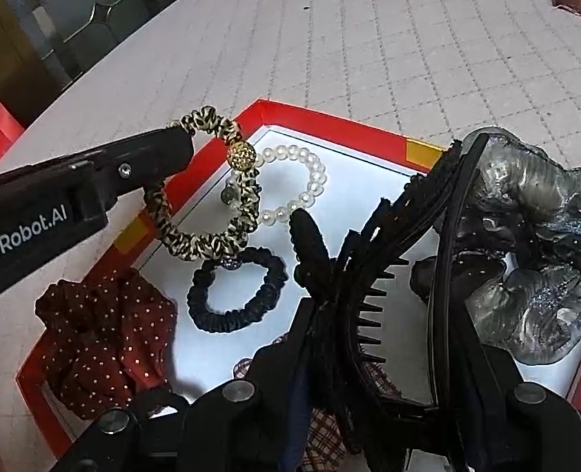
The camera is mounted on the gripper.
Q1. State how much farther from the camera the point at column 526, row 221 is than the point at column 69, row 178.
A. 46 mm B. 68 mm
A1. B. 68 mm

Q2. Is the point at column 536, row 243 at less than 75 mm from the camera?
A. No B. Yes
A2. A. No

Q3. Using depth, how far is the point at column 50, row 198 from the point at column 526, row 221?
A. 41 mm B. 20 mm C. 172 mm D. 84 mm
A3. C. 172 mm

